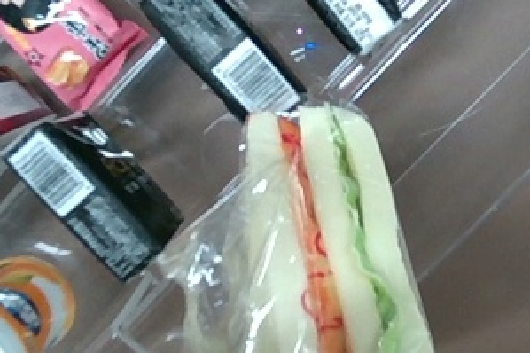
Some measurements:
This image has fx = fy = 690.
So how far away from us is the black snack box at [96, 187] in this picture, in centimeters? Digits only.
28.3

